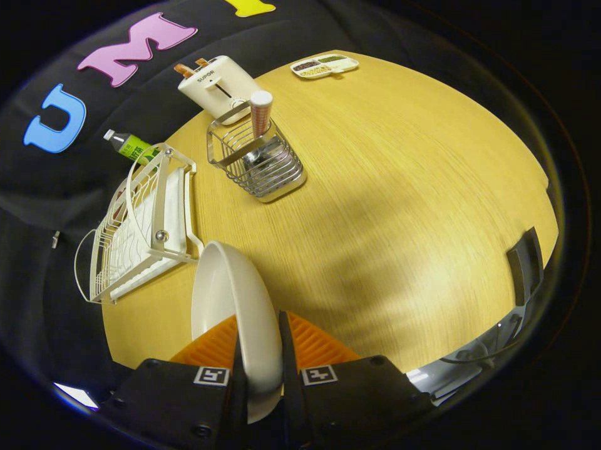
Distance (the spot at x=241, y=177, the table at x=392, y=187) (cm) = 16
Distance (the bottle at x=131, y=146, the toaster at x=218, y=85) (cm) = 28
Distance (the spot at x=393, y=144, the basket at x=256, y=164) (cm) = 17
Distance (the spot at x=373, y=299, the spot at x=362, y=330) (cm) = 3
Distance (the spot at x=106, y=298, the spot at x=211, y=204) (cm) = 49
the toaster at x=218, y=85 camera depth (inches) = 10
